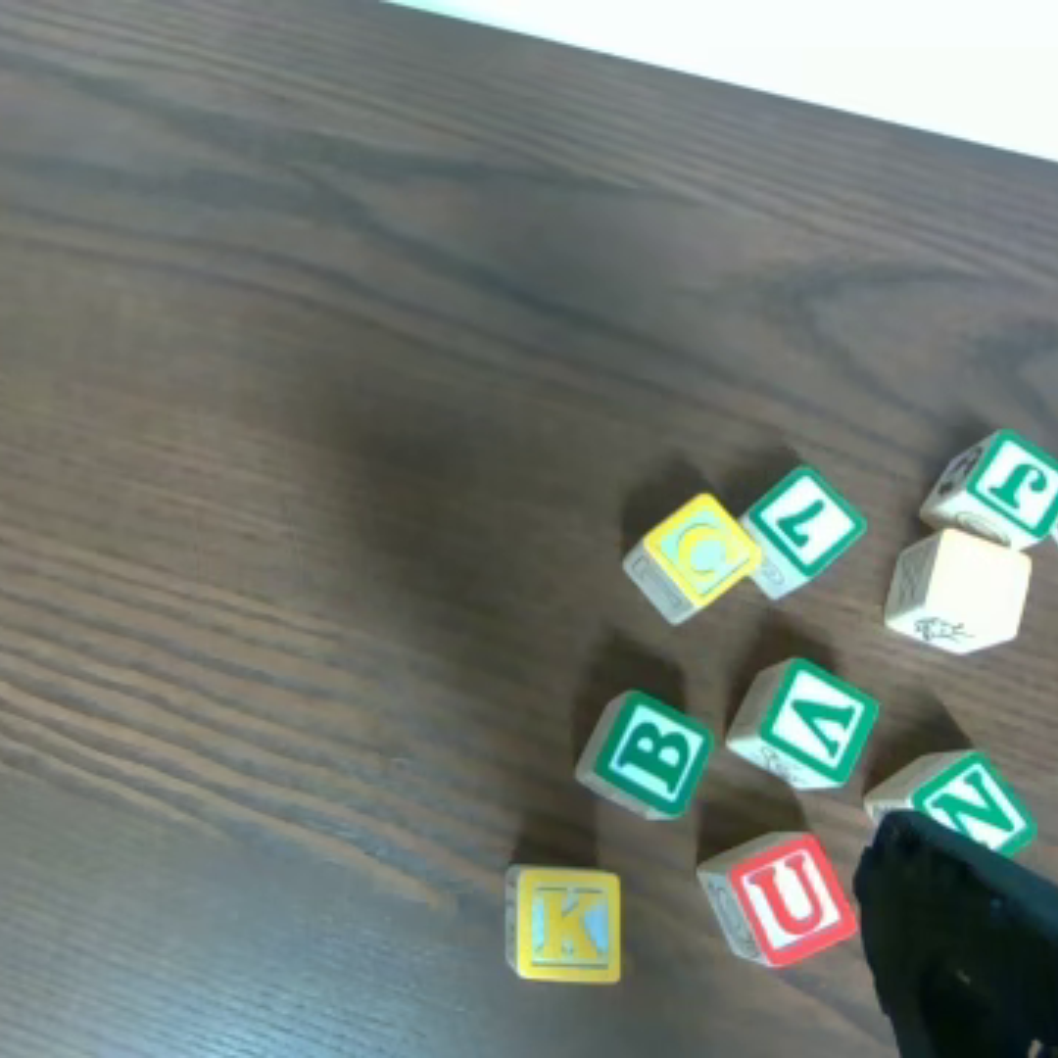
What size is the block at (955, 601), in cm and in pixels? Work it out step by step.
Real size ≈ 3.9 cm
Edge pixels: (940, 648), (976, 539)
Size in pixels = √((976 − 940)² + (648 − 539)²) = 115 px
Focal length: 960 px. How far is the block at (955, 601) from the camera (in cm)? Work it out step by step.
Distance = focal length × real size / size in pixels = 960 × 3.9 / 115 = 32.6 cm
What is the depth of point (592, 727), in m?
0.326
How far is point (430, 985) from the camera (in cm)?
30.1
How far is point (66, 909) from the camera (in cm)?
30.6
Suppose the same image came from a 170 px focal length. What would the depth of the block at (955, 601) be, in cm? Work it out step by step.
Distance = focal length × real size / size in pixels = 170 × 3.9 / 115 = 5.8 cm
